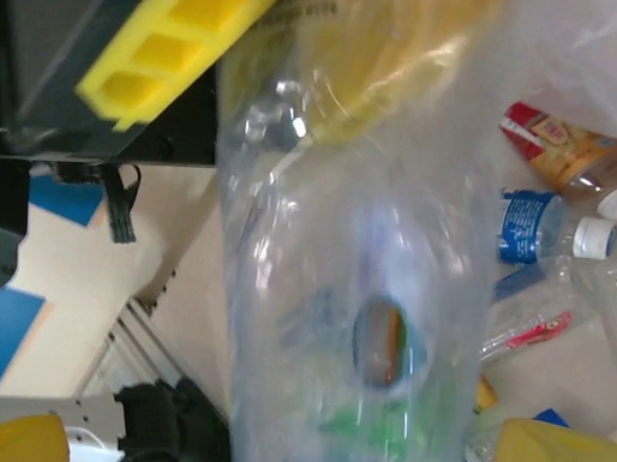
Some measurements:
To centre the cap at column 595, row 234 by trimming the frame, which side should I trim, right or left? Left.
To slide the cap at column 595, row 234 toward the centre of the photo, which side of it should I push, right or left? Right.
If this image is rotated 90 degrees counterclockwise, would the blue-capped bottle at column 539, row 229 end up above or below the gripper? Above.
